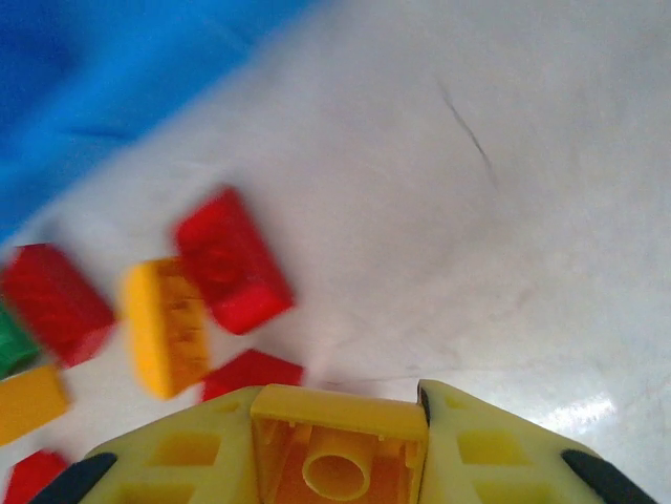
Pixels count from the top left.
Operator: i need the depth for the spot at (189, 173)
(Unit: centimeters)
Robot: 20.0 cm.
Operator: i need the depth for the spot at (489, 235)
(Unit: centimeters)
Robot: 15.7 cm.
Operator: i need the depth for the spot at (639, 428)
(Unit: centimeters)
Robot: 14.8 cm.
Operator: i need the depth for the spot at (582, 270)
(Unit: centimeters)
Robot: 14.8 cm.
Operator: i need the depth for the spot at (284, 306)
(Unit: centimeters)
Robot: 17.7 cm.
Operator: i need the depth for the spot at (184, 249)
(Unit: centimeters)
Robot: 18.2 cm.
